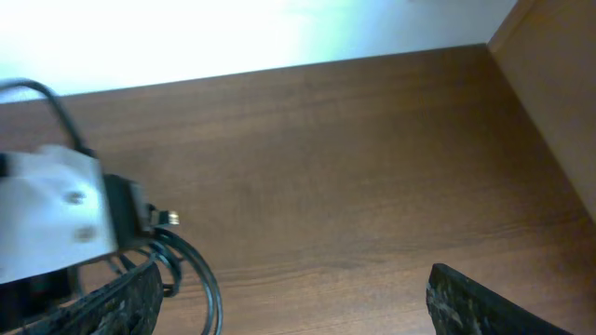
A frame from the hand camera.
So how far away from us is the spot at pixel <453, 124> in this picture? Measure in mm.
594 millimeters

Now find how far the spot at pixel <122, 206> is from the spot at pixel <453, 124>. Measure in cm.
60.1 centimeters

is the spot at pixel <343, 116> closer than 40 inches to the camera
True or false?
true

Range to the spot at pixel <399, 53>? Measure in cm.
67.4 centimeters

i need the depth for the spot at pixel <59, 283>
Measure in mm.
174 millimeters

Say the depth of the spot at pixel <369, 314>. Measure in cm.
44.3 centimeters

